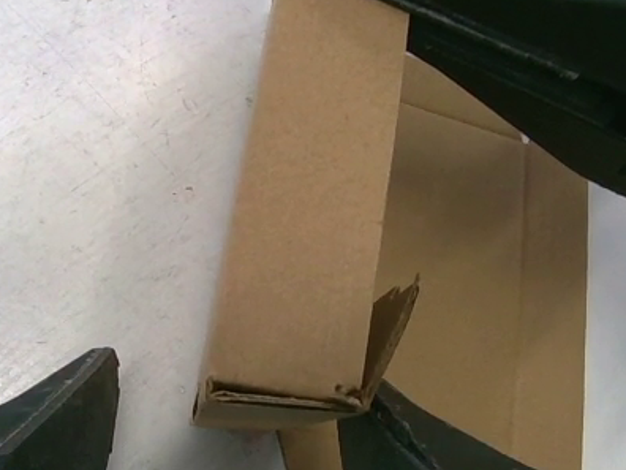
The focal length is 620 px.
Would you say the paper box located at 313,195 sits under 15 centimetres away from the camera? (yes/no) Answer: yes
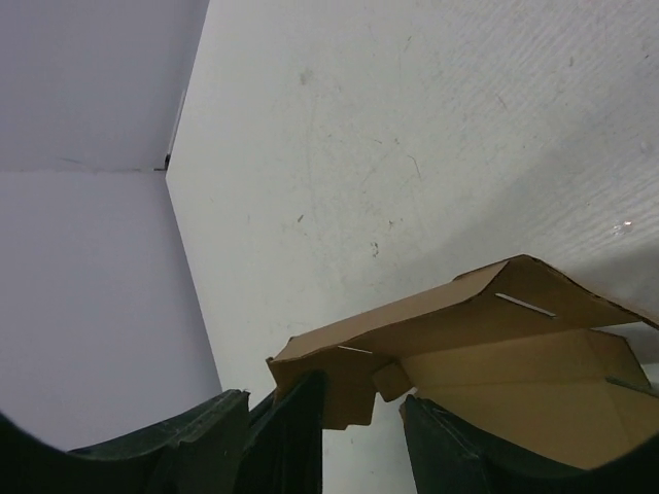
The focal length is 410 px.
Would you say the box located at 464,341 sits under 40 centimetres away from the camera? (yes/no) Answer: yes
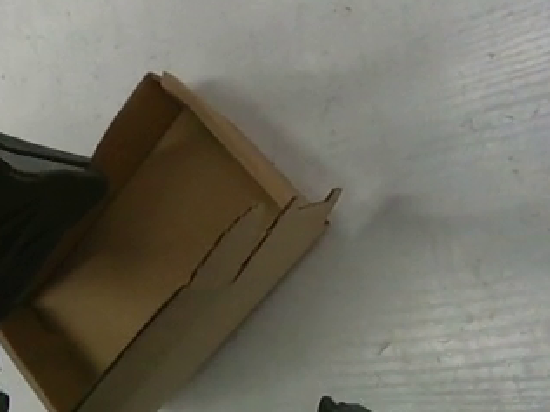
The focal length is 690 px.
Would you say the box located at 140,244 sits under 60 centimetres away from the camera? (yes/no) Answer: yes
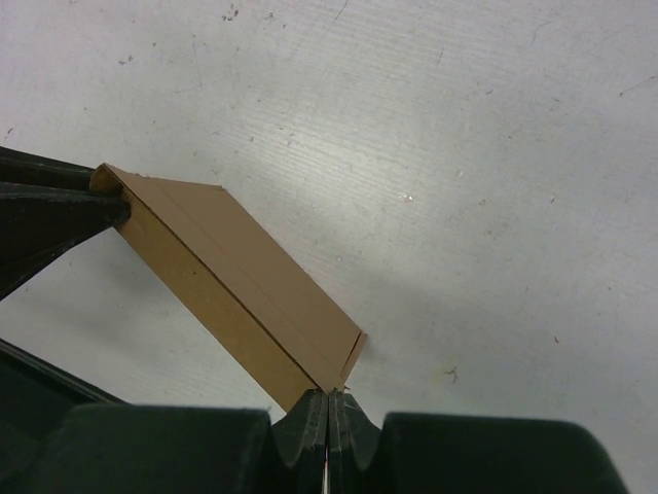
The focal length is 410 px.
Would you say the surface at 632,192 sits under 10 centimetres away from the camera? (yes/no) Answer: no
